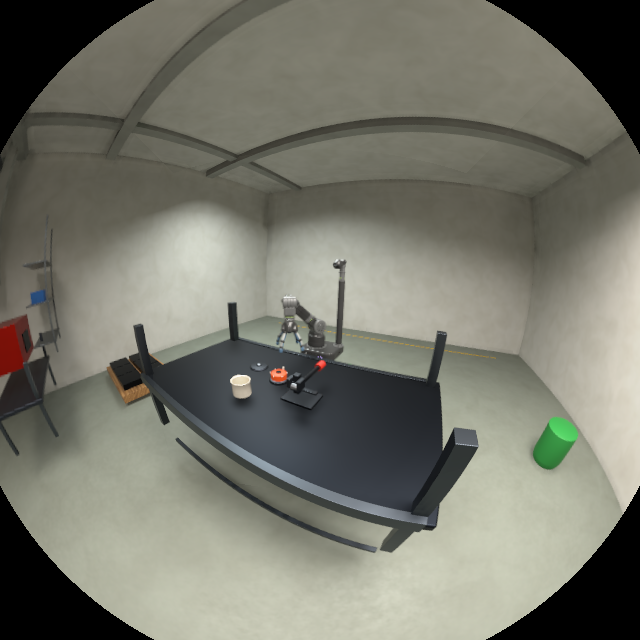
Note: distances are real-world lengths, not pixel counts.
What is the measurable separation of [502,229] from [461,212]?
1.003 m

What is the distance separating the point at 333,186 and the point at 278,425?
527.1 cm

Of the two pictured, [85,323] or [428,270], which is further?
[428,270]

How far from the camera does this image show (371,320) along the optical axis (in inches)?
194.68

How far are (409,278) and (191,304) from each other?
15.180 ft

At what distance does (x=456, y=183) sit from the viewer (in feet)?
11.027

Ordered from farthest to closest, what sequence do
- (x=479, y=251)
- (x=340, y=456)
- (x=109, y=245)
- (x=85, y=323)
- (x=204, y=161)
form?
(x=479, y=251) > (x=204, y=161) > (x=109, y=245) > (x=85, y=323) > (x=340, y=456)

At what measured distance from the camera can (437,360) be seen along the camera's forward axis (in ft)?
3.745

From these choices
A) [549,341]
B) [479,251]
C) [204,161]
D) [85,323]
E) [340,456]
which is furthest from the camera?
[479,251]

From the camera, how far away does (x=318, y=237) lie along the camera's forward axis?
5.065m

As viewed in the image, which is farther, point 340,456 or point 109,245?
point 109,245

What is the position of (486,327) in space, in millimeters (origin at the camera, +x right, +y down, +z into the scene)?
(3627, 163, 3764)

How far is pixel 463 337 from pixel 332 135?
457.7 centimetres

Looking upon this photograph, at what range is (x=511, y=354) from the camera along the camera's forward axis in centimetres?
351.1

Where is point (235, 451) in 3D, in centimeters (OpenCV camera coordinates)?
(-32.5, 50.5, 68.5)

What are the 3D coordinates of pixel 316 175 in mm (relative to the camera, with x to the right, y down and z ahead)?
(-79, -3248, 4139)

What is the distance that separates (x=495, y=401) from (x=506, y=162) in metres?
3.724

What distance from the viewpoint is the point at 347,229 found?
4.710 metres

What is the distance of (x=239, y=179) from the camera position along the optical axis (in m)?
4.121

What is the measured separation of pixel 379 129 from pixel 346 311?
3.920m

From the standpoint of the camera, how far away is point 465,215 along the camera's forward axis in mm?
3476

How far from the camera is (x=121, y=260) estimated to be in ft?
7.879

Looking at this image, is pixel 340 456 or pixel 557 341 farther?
pixel 557 341
